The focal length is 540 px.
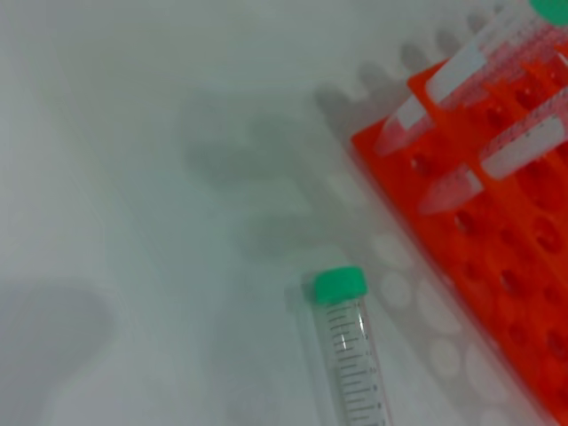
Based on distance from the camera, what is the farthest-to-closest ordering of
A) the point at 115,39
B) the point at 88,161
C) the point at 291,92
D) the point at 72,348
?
the point at 291,92, the point at 115,39, the point at 88,161, the point at 72,348

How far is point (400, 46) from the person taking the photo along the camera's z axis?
0.306 m

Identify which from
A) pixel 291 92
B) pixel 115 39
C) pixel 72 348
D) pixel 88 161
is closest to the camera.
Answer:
pixel 72 348

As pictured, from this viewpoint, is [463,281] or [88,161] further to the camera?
[463,281]

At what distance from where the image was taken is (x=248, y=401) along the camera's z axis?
189 mm

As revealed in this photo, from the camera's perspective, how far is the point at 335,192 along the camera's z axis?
24.5 centimetres

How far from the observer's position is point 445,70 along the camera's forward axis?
0.210 metres

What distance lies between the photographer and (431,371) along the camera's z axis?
0.751ft

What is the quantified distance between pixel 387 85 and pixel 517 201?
4.12 inches

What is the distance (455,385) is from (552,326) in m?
0.061

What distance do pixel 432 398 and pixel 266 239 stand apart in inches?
3.73

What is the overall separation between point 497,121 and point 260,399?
19.9cm

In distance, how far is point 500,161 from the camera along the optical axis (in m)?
0.209

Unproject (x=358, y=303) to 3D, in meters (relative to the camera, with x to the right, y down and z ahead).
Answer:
(0.031, 0.034, 0.208)

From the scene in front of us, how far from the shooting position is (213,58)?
24.4 cm

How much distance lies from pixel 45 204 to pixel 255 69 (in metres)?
0.115

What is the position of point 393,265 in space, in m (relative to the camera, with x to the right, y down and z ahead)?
(0.052, 0.023, 0.243)

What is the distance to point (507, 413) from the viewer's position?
0.238 meters

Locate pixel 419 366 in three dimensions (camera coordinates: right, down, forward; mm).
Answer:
(59, 63, 227)

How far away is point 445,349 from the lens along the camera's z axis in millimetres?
237

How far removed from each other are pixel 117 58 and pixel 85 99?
2.5 centimetres

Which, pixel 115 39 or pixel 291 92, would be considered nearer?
pixel 115 39

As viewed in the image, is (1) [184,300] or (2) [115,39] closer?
(1) [184,300]
